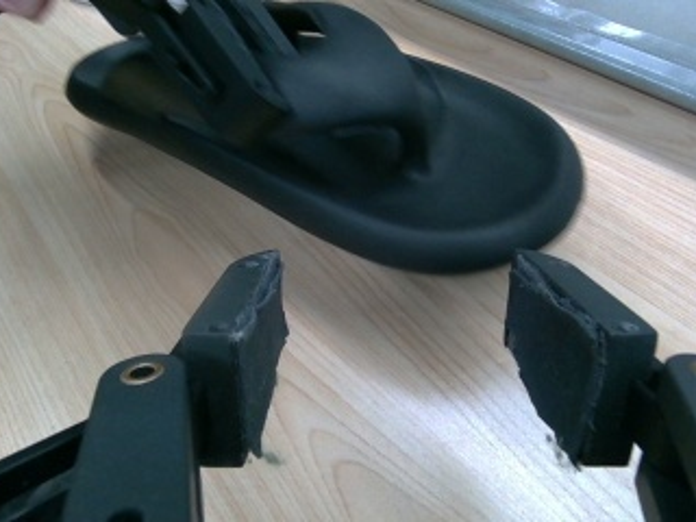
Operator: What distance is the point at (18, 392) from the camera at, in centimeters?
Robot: 20.6 cm
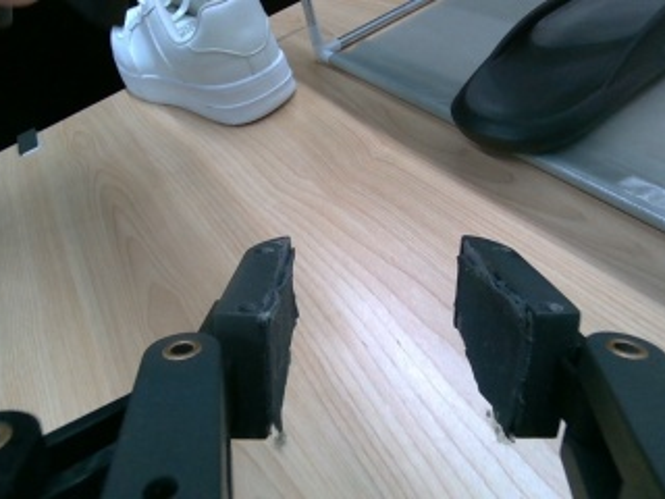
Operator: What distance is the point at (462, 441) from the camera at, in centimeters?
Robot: 19.1 cm
